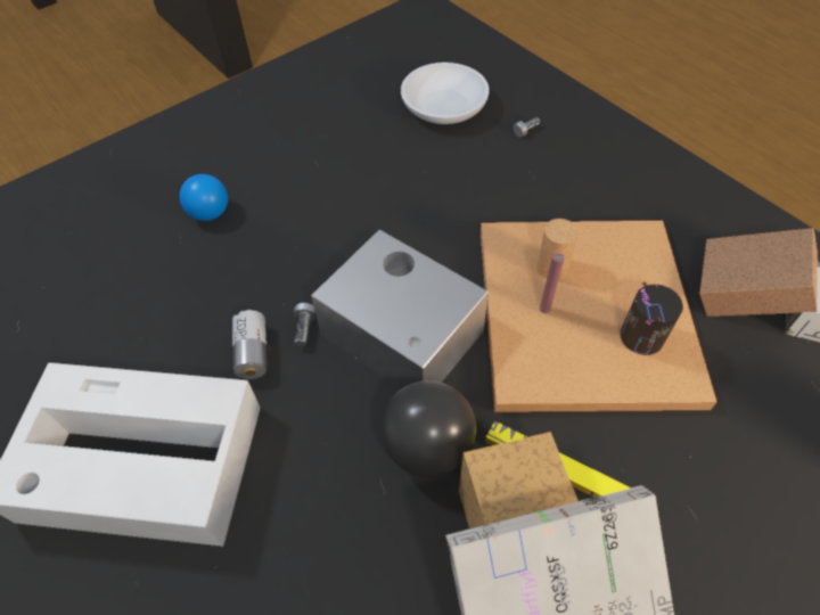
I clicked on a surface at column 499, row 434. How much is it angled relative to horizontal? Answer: ~1 deg
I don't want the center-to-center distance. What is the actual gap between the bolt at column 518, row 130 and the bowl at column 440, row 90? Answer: ~0.038 m
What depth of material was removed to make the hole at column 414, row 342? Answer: ~0.004 m
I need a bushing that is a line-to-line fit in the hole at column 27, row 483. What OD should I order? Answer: ~0.015 m
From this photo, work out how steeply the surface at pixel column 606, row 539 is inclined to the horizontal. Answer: ~41 deg
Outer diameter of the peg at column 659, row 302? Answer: ~0.035 m
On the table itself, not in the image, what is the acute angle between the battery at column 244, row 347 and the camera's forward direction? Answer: ~7 deg
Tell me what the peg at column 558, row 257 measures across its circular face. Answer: ~0.009 m
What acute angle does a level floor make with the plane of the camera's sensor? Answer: ~35 deg
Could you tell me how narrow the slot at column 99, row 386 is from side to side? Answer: ~0.010 m
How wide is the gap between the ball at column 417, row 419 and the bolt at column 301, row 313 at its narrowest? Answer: ~0.099 m
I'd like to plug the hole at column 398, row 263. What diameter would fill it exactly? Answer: ~0.025 m
